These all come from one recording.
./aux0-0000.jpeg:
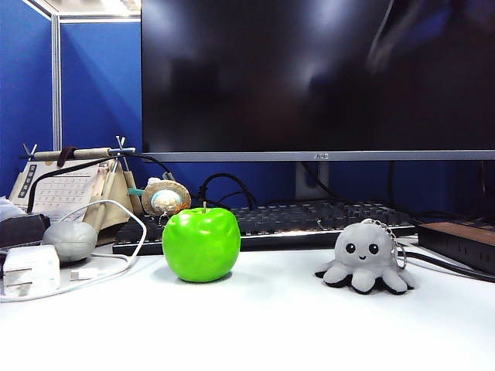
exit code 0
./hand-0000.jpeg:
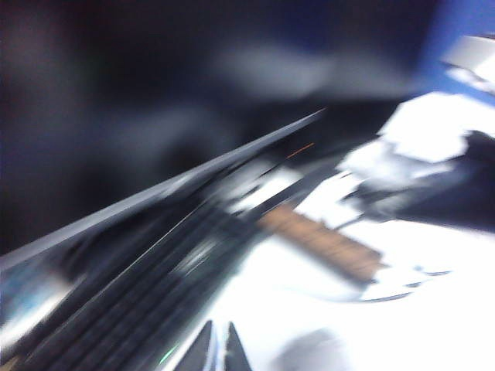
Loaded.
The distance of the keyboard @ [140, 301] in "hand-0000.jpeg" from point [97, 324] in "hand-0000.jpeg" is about 2.0 inches.
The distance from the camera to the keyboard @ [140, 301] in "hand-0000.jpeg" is 16.4 inches.
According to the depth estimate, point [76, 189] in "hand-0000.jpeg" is 13.4 inches from the camera.
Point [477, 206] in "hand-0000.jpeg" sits 10.0 inches from the camera.
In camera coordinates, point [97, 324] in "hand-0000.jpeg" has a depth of 15.3 inches.
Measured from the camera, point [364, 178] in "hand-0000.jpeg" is 29.7 inches away.
